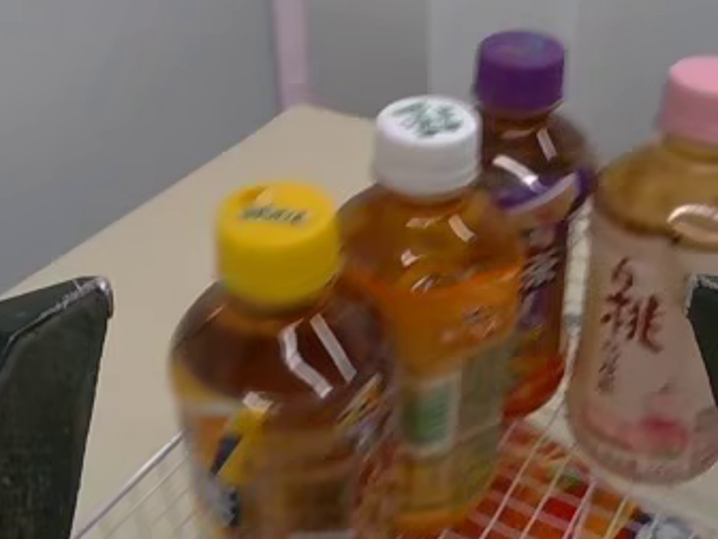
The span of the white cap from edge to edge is 2.9 cm.
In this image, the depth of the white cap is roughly 22.4 cm.
